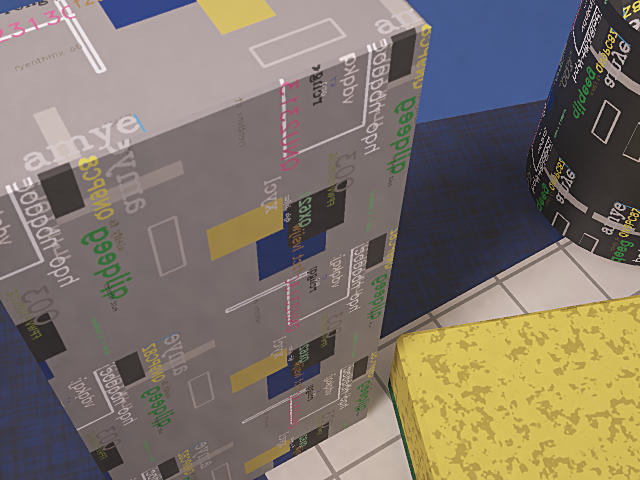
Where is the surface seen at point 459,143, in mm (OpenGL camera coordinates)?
(63, 44, -372)

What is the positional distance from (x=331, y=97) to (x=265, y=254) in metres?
0.043

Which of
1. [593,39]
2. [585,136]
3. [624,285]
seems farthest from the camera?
[624,285]

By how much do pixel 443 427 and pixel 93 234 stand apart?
0.492 ft

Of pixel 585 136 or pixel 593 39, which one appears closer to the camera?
pixel 593 39

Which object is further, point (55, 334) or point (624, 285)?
point (624, 285)

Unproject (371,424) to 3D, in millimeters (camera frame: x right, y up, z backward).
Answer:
(18, -66, -294)

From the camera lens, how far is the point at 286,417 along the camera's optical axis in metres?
0.254

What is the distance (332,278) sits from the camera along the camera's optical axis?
20.1 centimetres

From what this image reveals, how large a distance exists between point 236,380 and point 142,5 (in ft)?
0.342

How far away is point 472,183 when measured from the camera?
14.12 inches

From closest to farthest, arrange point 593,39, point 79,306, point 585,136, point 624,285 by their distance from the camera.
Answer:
point 79,306 → point 593,39 → point 585,136 → point 624,285

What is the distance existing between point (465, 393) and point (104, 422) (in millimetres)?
119

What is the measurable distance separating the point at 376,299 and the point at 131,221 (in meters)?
0.094

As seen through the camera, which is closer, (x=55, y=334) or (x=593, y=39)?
(x=55, y=334)

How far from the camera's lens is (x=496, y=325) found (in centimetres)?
27.7

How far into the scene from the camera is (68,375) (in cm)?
17.1

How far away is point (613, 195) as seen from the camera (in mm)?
303

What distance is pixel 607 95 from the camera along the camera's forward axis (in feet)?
0.910

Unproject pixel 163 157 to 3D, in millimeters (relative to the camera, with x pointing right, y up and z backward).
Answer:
(-26, 14, -137)

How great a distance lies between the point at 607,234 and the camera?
12.55 inches

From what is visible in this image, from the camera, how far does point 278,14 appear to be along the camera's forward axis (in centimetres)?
14.8

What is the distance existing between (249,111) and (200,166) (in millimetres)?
13
